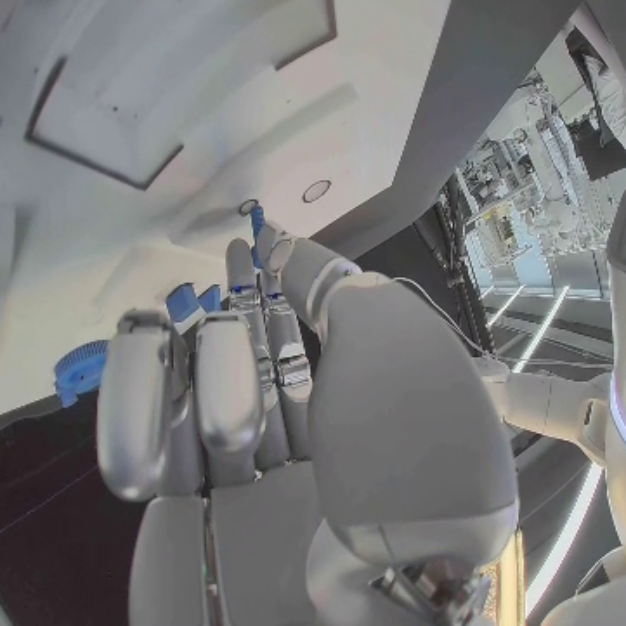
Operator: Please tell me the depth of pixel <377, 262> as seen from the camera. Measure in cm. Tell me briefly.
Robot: Pixel <377, 262> appears at a camera distance of 66.3 centimeters.
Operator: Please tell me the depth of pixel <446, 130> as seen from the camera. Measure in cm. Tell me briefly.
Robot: Pixel <446, 130> appears at a camera distance of 17.7 centimeters.
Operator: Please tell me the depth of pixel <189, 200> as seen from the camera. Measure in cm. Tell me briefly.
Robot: Pixel <189, 200> appears at a camera distance of 9.9 centimeters.
